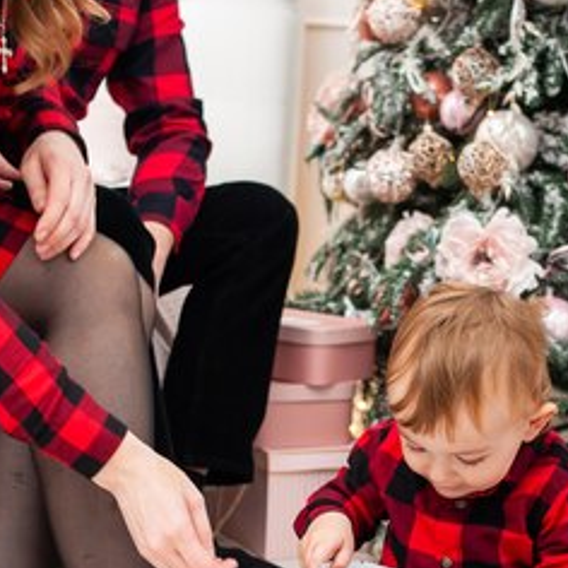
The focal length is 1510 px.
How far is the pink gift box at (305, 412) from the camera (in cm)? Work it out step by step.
Opposite edges: (264, 417), (351, 417)
True size ≈ 13.2 cm
Apparent size = 351 - 264 = 87 px
Depth = focal length · true size / apparent size = 1510 · 13.2 / 87 = 229.1 cm
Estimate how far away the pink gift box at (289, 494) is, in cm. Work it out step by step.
Opposite edges: (338, 446), (278, 564)
True size ≈ 20.1 cm
Apparent size = √((338 - 278)² + (564 - 446)²) = 132 px
Depth = focal length · true size / apparent size = 1510 · 20.1 / 132 = 229.9 cm
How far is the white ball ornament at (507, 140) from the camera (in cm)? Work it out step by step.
Opposite edges: (486, 114), (536, 155)
True size ≈ 9.7 cm
Apparent size = √((536 - 486)² + (155 - 114)²) = 65 px
Depth = focal length · true size / apparent size = 1510 · 9.7 / 65 = 225.3 cm
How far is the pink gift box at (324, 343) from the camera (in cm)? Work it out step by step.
Opposite edges: (276, 348), (375, 348)
True size ≈ 14.9 cm
Apparent size = 375 - 276 = 99 px
Depth = focal length · true size / apparent size = 1510 · 14.9 / 99 = 227.3 cm
